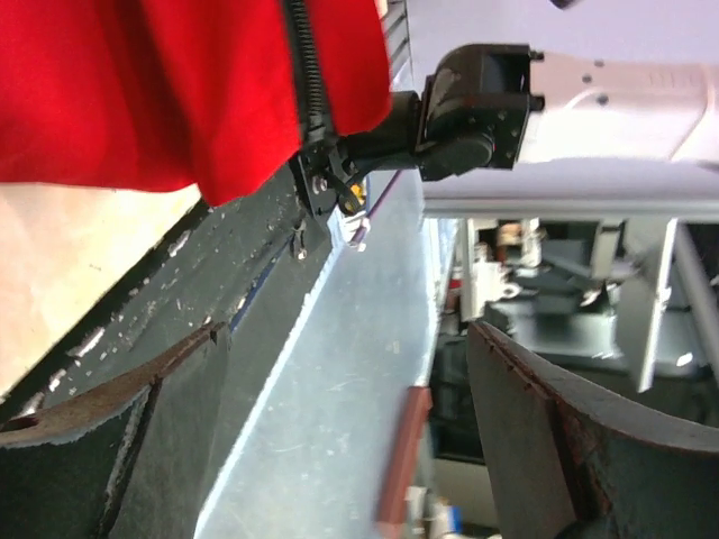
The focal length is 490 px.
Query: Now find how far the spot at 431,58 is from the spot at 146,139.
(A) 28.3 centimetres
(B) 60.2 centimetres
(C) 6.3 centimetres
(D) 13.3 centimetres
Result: B
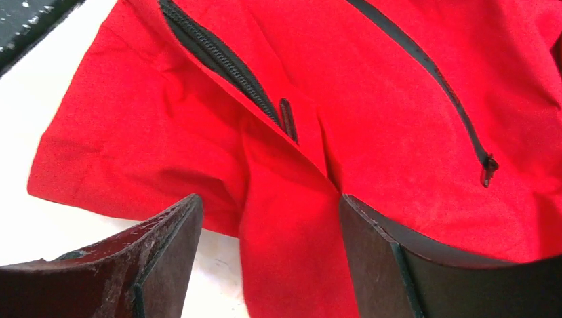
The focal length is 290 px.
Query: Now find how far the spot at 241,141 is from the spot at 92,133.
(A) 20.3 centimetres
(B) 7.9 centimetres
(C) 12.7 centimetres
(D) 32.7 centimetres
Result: B
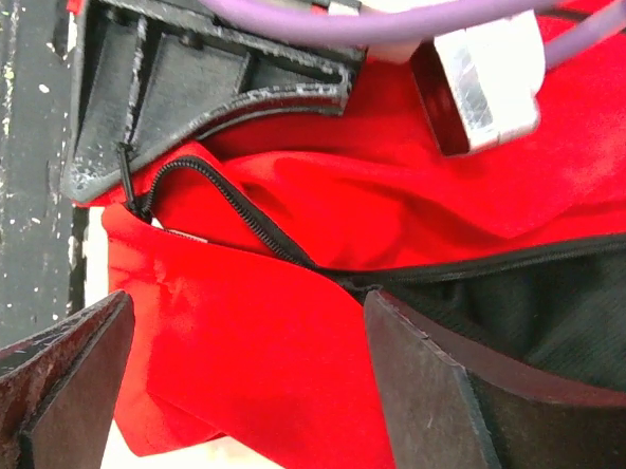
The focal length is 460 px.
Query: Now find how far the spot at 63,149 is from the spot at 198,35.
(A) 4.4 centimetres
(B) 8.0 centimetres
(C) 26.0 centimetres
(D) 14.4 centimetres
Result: D
